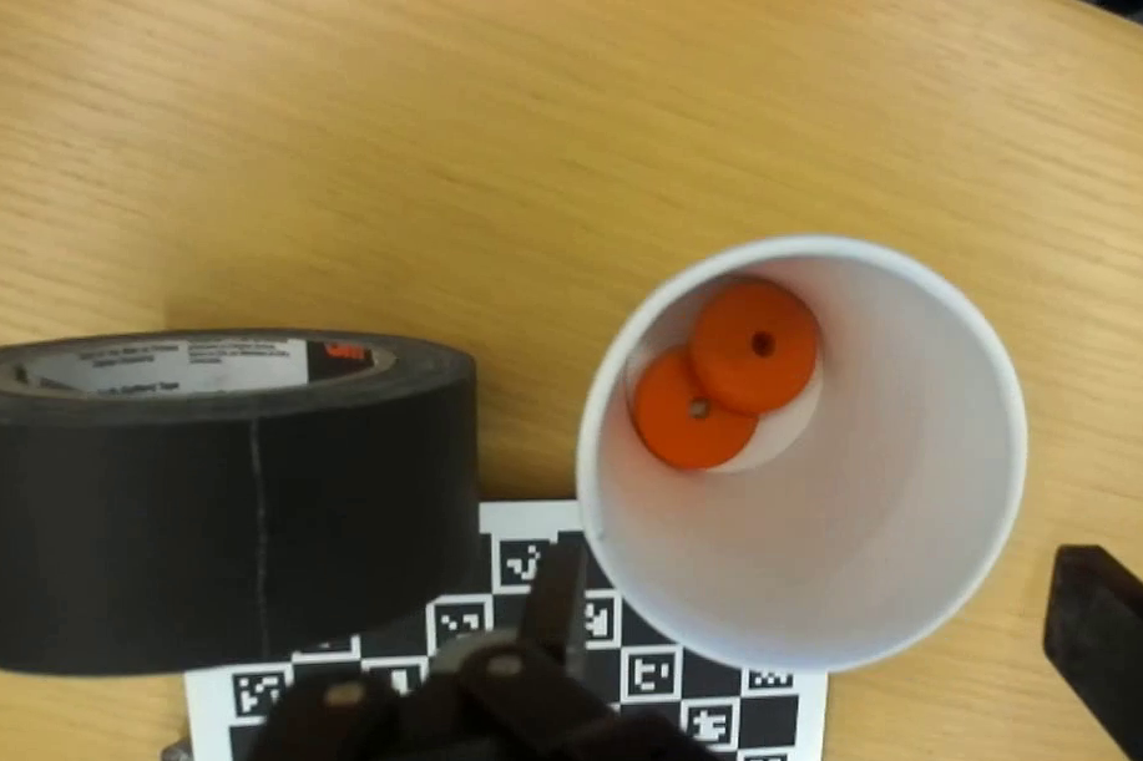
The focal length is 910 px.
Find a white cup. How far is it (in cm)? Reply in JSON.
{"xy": [906, 497], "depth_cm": 21.5}
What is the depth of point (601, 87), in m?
0.258
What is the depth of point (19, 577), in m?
0.162
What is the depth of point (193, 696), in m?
0.276
